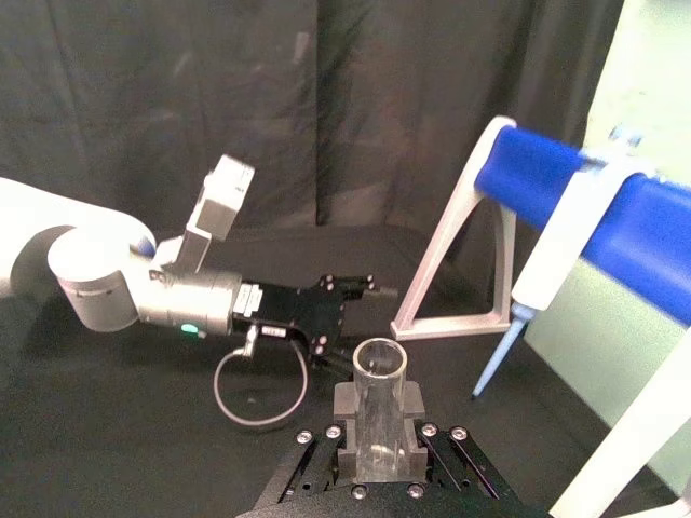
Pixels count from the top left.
How far is it from the spot at pixel (90,474) over to the spot at pixel (109,54), in centimetres? Roughly is fine. Say it as you would aloud.
Answer: Fifty-six centimetres.
How far is it from the spot at pixel (612,266) over to the spot at pixel (458,247), in centimetres? Roughly is fine. Say it as you would aloud.
Answer: Fifty-seven centimetres.
How far is it from the spot at pixel (530,416) over to the spot at pixel (121,185), in centimetres? Roughly is fine. Say it as you would aloud.
Answer: Sixty-nine centimetres.
